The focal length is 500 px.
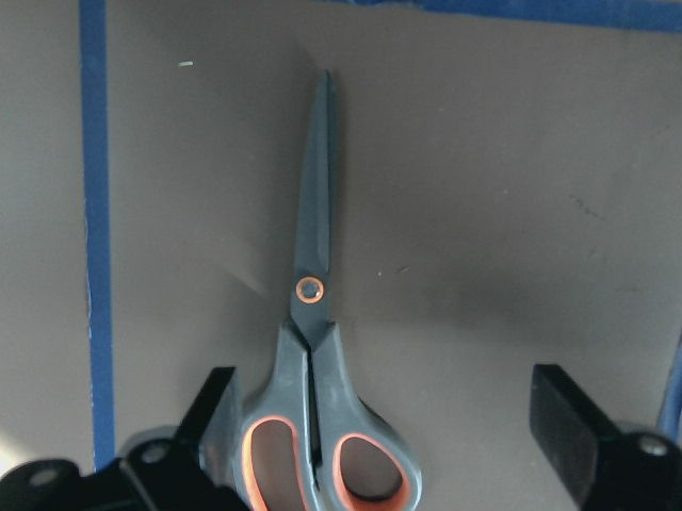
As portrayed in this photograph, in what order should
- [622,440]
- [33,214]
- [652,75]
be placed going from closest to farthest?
[622,440]
[652,75]
[33,214]

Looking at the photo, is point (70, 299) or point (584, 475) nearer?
point (584, 475)

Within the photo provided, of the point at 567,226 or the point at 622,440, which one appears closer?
the point at 622,440

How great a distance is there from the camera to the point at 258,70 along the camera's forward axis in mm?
182

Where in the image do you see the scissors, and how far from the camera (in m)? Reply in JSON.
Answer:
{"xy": [315, 351], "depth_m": 0.196}

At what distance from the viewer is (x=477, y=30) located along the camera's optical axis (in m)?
0.17

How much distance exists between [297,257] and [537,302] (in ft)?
0.32

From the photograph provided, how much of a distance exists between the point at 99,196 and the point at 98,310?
48 mm

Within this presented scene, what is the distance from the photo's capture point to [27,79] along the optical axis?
0.612 feet

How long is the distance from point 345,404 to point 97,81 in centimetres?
15.6

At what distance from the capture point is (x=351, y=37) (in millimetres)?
178

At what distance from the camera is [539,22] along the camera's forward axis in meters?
0.17

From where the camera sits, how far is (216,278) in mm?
201

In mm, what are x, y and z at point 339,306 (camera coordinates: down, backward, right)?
(21, -201, -4)

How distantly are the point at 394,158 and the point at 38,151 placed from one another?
0.14 m

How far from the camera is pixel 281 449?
0.705 feet

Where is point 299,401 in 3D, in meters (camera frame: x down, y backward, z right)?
(0.059, -0.199, -0.020)

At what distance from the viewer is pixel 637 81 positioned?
17.6 cm
